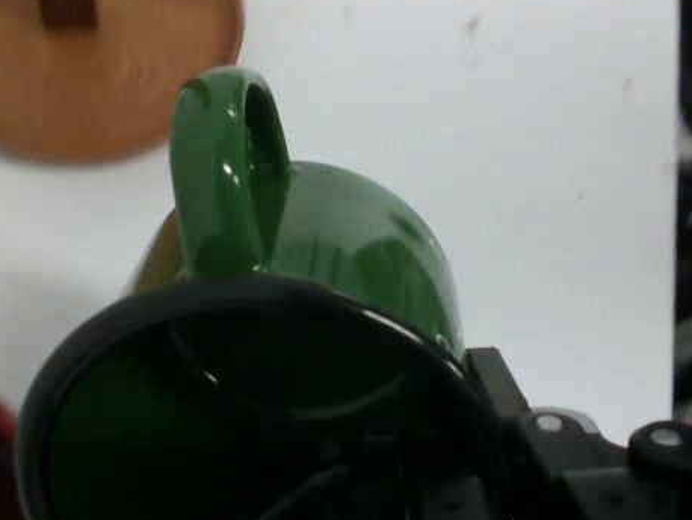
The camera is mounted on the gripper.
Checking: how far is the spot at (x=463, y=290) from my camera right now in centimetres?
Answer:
42
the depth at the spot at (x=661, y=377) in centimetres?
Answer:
43
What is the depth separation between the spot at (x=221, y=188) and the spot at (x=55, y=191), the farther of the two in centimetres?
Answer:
25
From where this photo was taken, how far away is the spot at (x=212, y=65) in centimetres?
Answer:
41
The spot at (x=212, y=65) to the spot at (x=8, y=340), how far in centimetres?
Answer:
15
